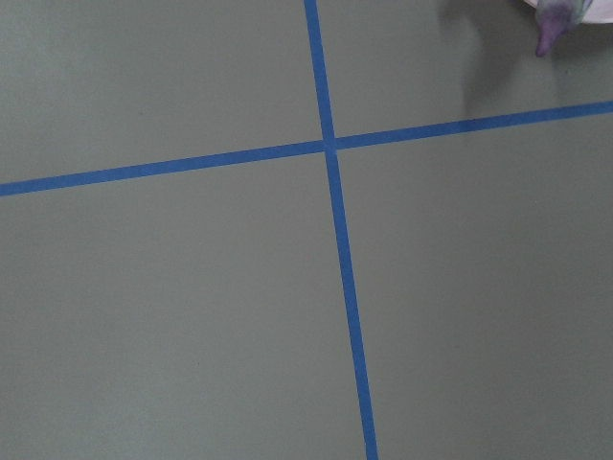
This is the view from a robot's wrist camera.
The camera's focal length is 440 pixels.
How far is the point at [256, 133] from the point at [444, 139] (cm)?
16.2 centimetres
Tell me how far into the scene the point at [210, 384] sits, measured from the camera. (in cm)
38.6 centimetres
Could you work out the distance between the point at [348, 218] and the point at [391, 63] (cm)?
13.8 centimetres
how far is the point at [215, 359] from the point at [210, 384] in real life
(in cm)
2.2 centimetres
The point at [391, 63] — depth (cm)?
38.0 centimetres
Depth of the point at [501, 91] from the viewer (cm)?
38.2 centimetres
